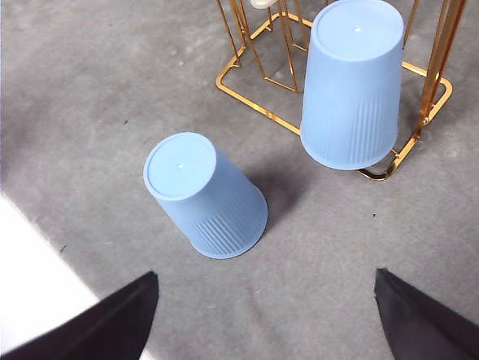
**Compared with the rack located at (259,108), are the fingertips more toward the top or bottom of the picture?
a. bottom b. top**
a

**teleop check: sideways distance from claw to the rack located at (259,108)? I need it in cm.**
Left: 0.9 cm.

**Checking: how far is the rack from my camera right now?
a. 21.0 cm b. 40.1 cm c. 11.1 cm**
b

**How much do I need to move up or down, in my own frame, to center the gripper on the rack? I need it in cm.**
Up: 1.4 cm.

